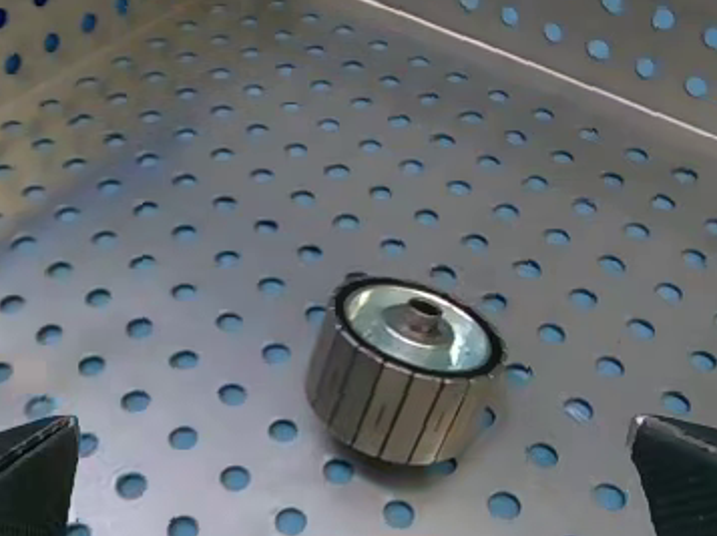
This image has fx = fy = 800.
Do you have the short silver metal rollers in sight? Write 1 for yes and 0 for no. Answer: 1
